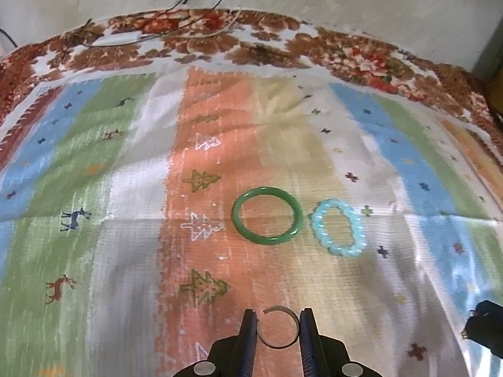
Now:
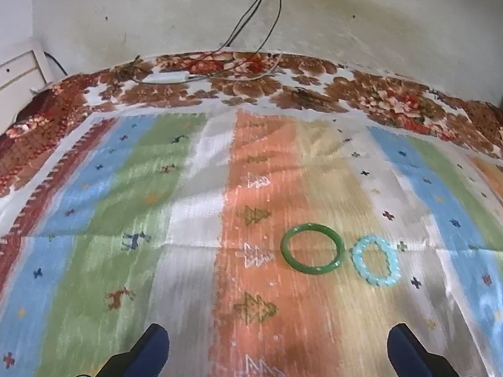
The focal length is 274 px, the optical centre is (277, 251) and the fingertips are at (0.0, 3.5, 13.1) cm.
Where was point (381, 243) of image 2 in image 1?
[344, 208]
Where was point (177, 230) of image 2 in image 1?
[118, 203]
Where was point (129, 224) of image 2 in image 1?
[68, 200]
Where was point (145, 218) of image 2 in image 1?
[84, 192]
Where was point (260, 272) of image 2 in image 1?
[208, 246]
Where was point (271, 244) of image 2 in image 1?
[221, 212]
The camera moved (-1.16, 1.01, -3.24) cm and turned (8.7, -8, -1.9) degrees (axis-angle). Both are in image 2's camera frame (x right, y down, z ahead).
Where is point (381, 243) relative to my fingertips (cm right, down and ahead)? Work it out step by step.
Match in image 1: (344, 208)
Lens distortion: small
Corrected for the turn = (344, 208) rotated by (-8.7, 8, 1.9) degrees = (386, 252)
Parallax in y = 252 − 243 = 9 px, too small to triangulate
Estimated depth ≈ 33.4 cm
Right of the camera ≈ 13.3 cm
Down from the camera ≈ -1.1 cm
From the fingertips = (right, down, depth) − fingertips = (13.3, -1.1, 33.4) − (0.0, 3.5, 13.1) = (13.3, -4.6, 20.3) cm
Between the fingers? no
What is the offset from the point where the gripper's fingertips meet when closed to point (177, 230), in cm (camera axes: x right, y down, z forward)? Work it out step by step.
Match in image 1: (118, 203)
Lens distortion: too large to triangulate
Estimated depth ≈ 31.4 cm
Right of the camera ≈ -12.0 cm
Down from the camera ≈ -2.6 cm
From the fingertips = (right, down, depth) − fingertips = (-12.0, -2.6, 31.4) − (0.0, 3.5, 13.1) = (-12.0, -6.1, 18.3) cm
Between the fingers? no
